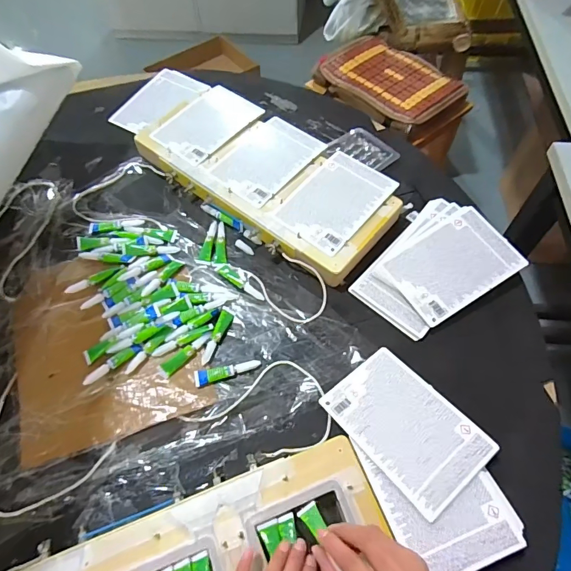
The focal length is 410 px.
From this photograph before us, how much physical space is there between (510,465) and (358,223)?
1.134 ft

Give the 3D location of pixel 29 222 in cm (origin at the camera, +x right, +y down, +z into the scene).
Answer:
(-39.9, -9.8, 64.6)

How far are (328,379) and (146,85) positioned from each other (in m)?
0.665

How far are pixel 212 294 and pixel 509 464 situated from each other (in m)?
0.411

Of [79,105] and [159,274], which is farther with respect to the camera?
[79,105]

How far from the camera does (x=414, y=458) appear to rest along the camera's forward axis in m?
0.451

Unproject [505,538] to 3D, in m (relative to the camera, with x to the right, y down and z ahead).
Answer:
(0.215, 0.247, 0.404)

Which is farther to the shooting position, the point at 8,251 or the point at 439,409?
the point at 8,251

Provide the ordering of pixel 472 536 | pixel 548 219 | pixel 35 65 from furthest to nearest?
1. pixel 548 219
2. pixel 35 65
3. pixel 472 536

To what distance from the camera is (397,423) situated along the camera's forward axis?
47.6 centimetres

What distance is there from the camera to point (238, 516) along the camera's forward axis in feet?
1.351

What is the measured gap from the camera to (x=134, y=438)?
1.587 ft

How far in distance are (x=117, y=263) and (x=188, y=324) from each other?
0.493ft

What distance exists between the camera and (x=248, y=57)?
7.375ft

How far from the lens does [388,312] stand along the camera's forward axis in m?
0.556

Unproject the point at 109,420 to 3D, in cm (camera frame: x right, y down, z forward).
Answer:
(-20.8, 16.0, 48.9)

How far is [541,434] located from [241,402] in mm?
350

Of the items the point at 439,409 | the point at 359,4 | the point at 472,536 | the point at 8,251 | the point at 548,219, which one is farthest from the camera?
the point at 359,4

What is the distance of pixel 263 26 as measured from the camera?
2.157 meters

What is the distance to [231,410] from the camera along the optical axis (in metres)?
0.502

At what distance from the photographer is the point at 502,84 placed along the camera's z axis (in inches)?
78.57

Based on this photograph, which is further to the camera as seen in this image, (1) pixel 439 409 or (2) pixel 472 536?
(1) pixel 439 409

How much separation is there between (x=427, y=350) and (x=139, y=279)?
39.8 centimetres
